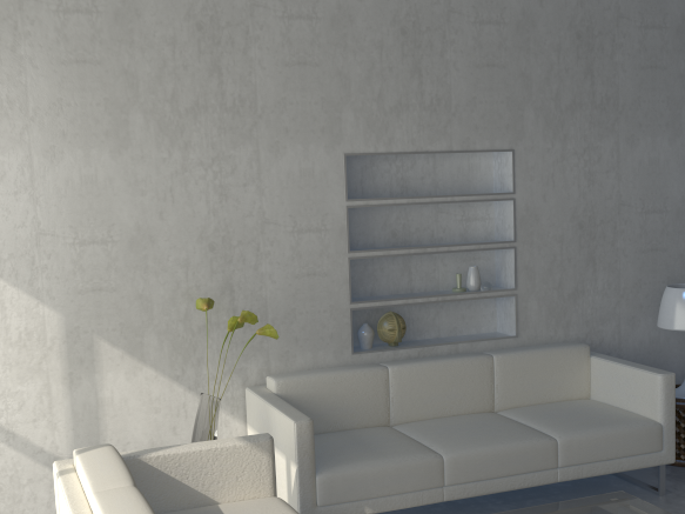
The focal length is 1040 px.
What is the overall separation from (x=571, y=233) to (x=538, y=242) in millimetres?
207

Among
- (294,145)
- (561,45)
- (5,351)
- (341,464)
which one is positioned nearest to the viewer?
(341,464)

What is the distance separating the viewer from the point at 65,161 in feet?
15.3

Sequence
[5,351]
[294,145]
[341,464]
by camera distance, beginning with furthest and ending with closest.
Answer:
[294,145], [5,351], [341,464]

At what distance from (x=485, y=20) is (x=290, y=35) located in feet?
3.39

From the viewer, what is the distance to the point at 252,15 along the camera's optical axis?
489 cm

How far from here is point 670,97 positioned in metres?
5.69

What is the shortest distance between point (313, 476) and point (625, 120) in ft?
8.84

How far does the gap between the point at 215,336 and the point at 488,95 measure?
6.02ft

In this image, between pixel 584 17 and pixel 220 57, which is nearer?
pixel 220 57

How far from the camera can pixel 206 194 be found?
192 inches

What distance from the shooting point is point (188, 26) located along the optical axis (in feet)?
15.7

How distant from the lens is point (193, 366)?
4.89 metres

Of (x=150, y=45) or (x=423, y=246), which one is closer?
(x=150, y=45)

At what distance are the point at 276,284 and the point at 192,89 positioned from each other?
3.20ft

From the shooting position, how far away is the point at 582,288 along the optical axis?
5575mm

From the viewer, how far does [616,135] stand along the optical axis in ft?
18.3

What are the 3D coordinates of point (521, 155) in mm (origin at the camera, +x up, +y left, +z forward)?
(526, -930, 5399)

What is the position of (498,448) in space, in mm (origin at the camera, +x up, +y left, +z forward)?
(-841, -686, 4512)

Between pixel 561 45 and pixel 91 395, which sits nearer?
pixel 91 395

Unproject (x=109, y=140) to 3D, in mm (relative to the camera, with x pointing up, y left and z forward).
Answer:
(511, 1024, 4711)

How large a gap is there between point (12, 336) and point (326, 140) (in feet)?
5.52

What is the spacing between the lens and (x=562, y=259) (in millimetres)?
5521
